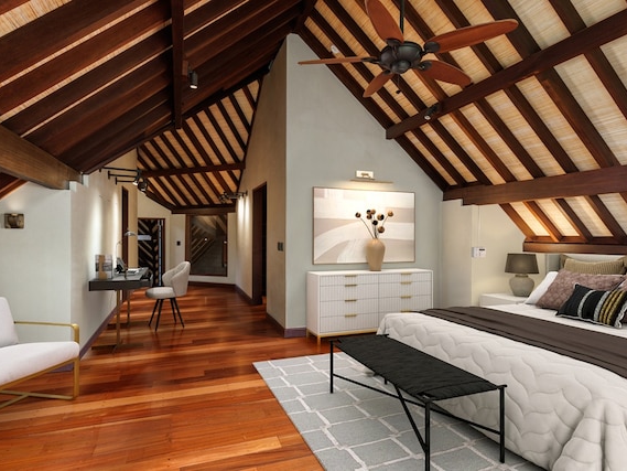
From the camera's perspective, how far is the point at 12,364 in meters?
2.61

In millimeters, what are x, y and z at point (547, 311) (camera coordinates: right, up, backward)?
(2127, -692, -3615)

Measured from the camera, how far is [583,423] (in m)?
1.83

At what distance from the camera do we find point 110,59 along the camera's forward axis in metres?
2.43

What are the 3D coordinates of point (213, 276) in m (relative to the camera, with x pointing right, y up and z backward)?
(-2.55, -1.04, -10.04)

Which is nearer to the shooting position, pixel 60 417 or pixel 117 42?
pixel 117 42

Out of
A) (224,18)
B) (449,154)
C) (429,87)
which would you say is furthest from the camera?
(449,154)

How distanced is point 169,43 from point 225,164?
5.63 m

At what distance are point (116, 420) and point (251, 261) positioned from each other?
15.4ft

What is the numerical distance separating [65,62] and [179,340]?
11.6 ft

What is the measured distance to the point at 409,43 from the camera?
2.40 meters

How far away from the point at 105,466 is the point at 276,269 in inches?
140

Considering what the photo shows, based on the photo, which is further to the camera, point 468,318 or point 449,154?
point 449,154

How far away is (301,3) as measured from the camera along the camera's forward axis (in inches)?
182

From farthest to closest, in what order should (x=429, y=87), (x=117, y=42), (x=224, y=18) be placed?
(x=429, y=87) → (x=224, y=18) → (x=117, y=42)

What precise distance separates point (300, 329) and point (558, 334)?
299cm

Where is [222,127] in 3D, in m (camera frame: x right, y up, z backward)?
(-1.72, 2.02, -7.39)

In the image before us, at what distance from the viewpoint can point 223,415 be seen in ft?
9.26

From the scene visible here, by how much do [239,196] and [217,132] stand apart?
1.47m

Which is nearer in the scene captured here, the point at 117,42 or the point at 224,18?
the point at 117,42

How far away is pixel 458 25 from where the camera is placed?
11.8 ft

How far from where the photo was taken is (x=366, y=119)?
544 cm

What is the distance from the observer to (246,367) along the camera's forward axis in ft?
12.6
